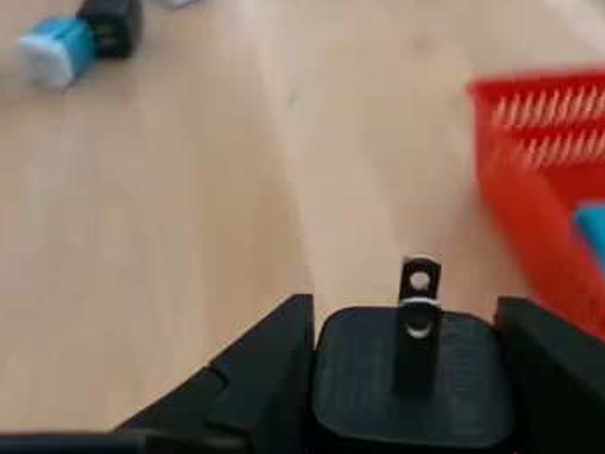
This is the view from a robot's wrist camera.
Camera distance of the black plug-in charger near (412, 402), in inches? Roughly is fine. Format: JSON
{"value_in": 3}
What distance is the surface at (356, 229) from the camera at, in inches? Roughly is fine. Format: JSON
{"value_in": 11}
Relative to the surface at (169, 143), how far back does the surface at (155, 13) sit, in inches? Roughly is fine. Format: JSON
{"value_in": 4}
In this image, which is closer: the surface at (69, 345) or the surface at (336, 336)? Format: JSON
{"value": "surface at (336, 336)"}
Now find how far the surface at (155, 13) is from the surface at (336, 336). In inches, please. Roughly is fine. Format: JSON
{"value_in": 15}
